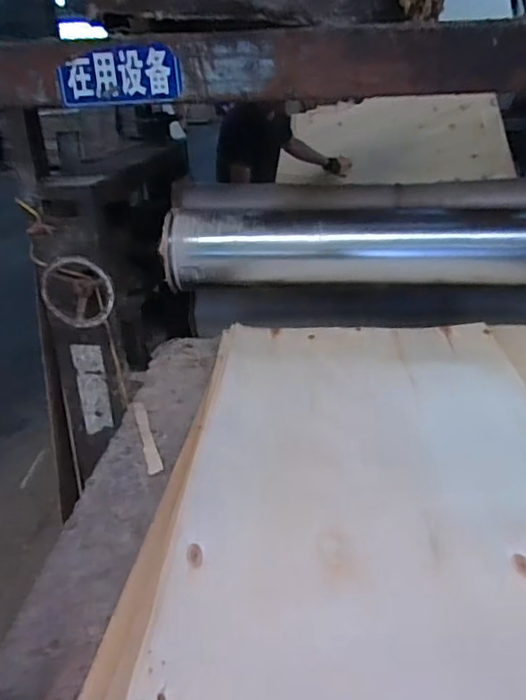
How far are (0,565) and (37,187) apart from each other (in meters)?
1.290

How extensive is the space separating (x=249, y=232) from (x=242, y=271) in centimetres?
10.1

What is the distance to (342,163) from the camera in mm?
2582

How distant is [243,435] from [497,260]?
31.51 inches

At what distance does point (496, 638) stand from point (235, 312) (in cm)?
117.9

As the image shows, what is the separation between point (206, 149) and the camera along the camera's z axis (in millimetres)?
2210

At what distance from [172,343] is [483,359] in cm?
74.6

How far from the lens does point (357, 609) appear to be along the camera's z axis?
67.2 cm

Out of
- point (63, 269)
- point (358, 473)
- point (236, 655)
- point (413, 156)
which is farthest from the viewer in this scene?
point (413, 156)

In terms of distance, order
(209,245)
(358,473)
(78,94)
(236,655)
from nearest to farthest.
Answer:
(236,655) → (358,473) → (78,94) → (209,245)

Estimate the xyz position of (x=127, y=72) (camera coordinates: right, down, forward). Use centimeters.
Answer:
(-25.4, -52.0, 103.2)

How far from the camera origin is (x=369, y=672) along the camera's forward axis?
0.604 m

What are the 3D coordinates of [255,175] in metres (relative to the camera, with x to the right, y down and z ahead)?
(-0.030, -0.701, 2.207)

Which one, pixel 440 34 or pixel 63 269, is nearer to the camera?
pixel 440 34

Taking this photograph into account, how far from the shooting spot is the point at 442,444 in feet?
3.051

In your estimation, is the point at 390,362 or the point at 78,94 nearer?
the point at 78,94

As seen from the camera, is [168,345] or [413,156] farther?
[413,156]

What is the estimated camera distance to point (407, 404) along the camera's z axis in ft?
3.479

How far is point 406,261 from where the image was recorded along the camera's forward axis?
54.64 inches

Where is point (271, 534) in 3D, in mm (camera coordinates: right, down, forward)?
(12, 261, 778)

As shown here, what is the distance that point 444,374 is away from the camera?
114.3cm

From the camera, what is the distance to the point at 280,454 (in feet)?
3.043

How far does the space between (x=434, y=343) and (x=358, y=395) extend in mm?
290
